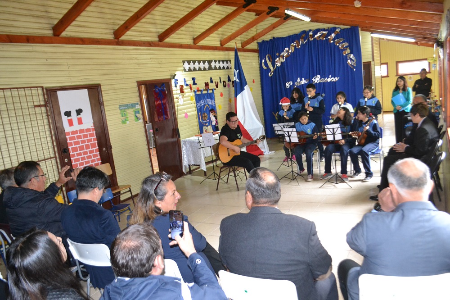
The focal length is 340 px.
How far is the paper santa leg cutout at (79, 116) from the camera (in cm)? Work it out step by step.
Endpoints: (78, 108), (81, 124)
Actual size: about 28.0 cm
Size in pixels = sqrt((81 - 78)^2 + (124 - 108)^2) = 16 px
Distance from the camera = focal length * actual size / size in pixels = 340 * 28.0 / 16 = 595.0 cm
